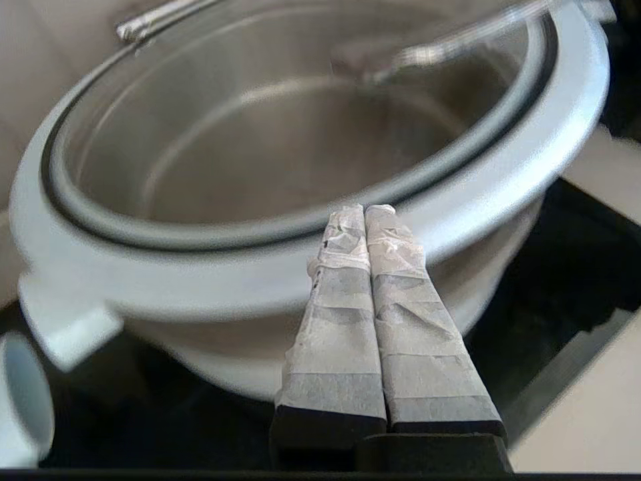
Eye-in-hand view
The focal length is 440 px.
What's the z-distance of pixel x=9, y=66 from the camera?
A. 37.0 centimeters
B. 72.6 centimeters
A
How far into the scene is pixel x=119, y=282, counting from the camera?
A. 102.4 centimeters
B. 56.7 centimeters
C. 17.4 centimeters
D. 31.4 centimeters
C
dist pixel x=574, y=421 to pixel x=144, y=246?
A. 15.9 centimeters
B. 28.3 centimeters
B
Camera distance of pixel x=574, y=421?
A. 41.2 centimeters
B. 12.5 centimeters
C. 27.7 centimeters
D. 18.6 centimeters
C
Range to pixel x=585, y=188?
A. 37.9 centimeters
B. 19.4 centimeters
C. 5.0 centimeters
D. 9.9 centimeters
A
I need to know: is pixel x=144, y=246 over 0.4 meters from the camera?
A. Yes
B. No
B
